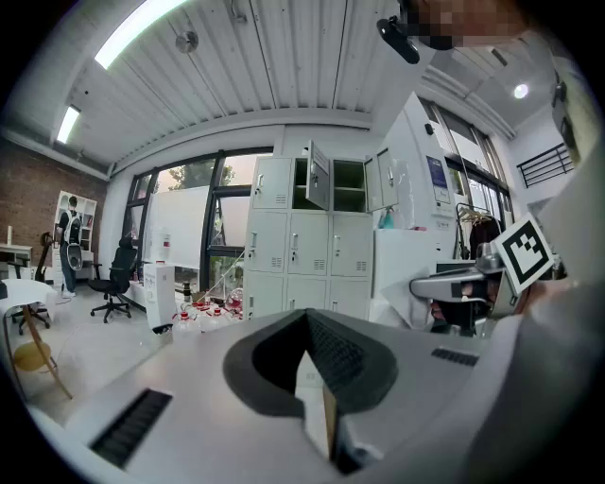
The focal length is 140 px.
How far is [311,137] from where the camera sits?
157.0cm

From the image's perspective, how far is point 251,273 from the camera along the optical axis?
962mm

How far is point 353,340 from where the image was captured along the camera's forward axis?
0.202 ft

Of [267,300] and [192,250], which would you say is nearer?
[267,300]

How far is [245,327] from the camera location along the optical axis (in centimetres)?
7.7

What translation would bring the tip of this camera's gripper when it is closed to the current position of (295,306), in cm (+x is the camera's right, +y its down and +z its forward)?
(-6.2, 39.9, 81.2)

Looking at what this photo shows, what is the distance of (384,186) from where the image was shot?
0.834 metres

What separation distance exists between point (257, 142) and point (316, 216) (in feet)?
5.679

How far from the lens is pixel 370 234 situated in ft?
3.122

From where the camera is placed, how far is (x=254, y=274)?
3.149 feet

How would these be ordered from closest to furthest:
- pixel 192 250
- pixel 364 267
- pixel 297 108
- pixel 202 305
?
pixel 364 267
pixel 202 305
pixel 297 108
pixel 192 250

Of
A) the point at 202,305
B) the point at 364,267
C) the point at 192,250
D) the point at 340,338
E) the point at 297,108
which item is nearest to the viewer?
the point at 340,338

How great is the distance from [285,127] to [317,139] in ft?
1.601

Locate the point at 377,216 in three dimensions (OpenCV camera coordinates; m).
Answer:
(0.580, -0.195, 1.030)

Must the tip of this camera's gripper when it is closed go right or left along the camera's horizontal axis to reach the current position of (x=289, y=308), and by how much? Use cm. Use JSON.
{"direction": "left", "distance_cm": 10.2}

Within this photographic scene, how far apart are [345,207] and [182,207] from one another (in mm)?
2533

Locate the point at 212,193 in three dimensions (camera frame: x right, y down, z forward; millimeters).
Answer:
(-1357, -710, 1853)

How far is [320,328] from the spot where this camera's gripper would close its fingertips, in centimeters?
2.6

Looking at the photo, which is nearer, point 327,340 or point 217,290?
point 327,340

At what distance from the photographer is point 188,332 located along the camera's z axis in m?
0.861

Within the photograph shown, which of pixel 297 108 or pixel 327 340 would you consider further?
pixel 297 108

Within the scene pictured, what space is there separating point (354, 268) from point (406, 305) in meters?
0.771

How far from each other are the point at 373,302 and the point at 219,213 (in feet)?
7.223

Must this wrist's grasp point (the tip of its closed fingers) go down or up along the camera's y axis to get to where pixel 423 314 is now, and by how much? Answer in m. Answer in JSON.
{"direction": "down", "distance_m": 0.067}

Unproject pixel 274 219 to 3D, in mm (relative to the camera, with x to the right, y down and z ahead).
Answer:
(-205, -151, 994)

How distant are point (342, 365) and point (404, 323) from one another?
0.202 metres

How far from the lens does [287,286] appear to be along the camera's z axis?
0.940 m
